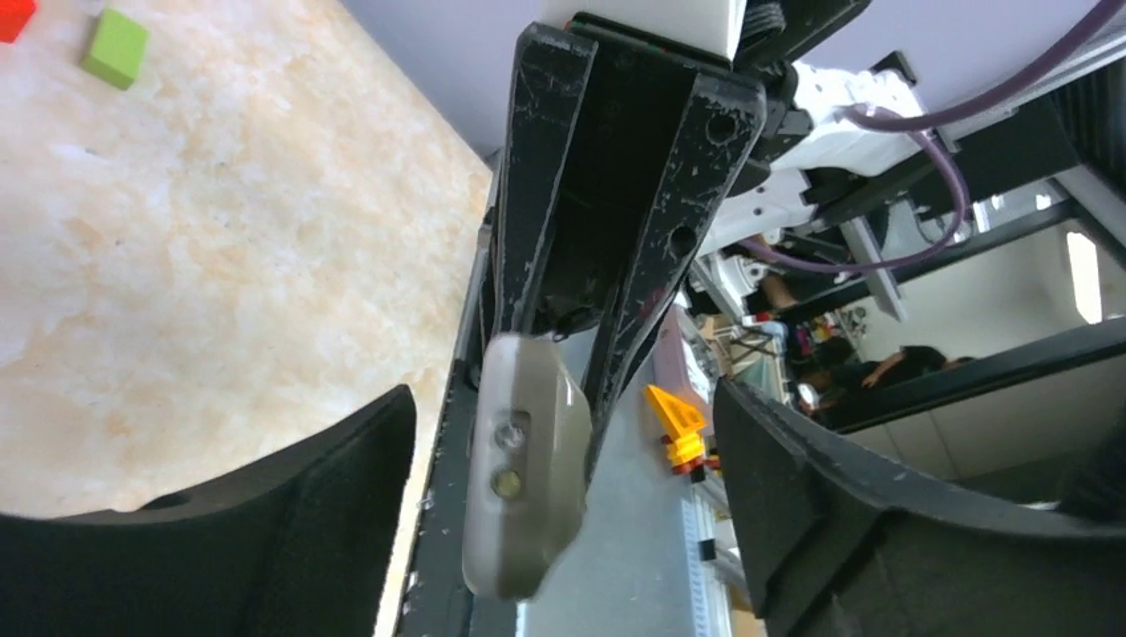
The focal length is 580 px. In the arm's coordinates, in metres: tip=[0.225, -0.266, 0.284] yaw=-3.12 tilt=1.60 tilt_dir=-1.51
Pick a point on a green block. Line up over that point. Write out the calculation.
Green block: at (110, 60)
Where the gripper would land: (129, 600)
Gap right in the image: about -0.161 m
Gap up in the image: about 0.279 m
Image right, in the arm's axes = (cos(yaw), sin(yaw)) = (cos(-3.12), sin(-3.12)) = (-1.000, -0.022)
Image up, in the arm's axes = (-sin(yaw), cos(yaw)) = (0.022, -1.000)
Move = gap right * image right + gap up * image up = -0.161 * (-1.000, -0.022) + 0.279 * (0.022, -1.000) = (0.167, -0.275) m
New position = tip + move = (0.225, -0.266) + (0.167, -0.275) = (0.392, -0.541) m
Length of the move = sqrt(0.167^2 + (-0.275)^2) = 0.322 m
Lined up before the move (within 0.02 m)? 0.322 >= 0.02, so no
